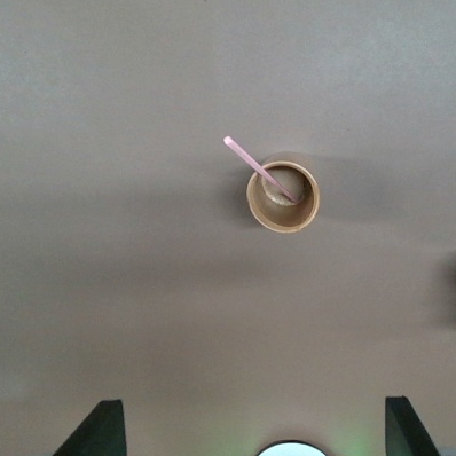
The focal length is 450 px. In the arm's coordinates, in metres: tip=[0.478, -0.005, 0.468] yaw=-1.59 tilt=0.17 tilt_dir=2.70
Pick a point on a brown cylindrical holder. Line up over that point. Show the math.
Brown cylindrical holder: pixel (281, 215)
Going straight down, the gripper lands at: (297, 198)
Offset right in the image: about -0.021 m
Offset up in the image: about -0.019 m
Image right, in the arm's axes = (cos(yaw), sin(yaw)) = (cos(-1.59), sin(-1.59)) = (-0.019, -1.000)
Image up, in the arm's axes = (-sin(yaw), cos(yaw)) = (1.000, -0.019)
Move = offset right * image right + offset up * image up = -0.021 * (-0.019, -1.000) + (-0.019) * (1.000, -0.019) = (-0.019, 0.021) m
Target = tip + move = (0.478, -0.005) + (-0.019, 0.021) = (0.459, 0.016) m
Length of the move = sqrt((-0.019)^2 + 0.021^2) = 0.028 m
Lined up before the move (within 0.02 m)? 0.028 >= 0.02, so no
